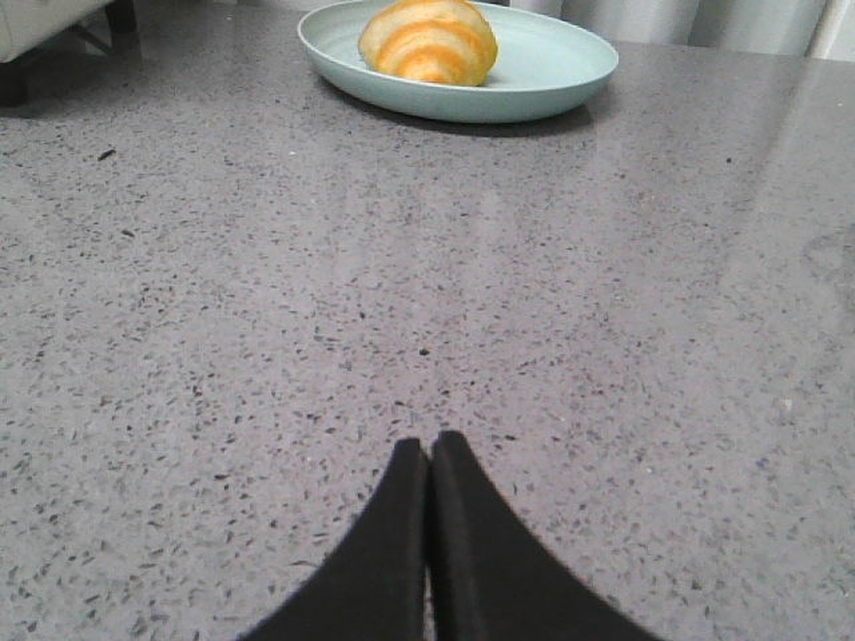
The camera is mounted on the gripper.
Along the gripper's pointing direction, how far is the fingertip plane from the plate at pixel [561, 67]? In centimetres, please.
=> approximately 38.0 centimetres
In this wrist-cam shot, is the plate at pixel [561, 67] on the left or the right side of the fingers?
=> right
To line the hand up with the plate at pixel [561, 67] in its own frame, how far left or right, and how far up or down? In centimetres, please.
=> 9.3 centimetres right and 6.6 centimetres up
